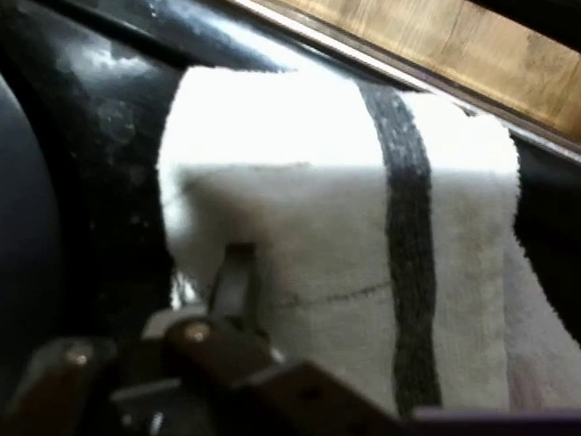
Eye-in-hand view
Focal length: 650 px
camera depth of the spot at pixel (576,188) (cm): 22.2
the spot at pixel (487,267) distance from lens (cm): 18.3
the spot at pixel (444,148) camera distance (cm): 17.7
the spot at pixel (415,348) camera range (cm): 18.3
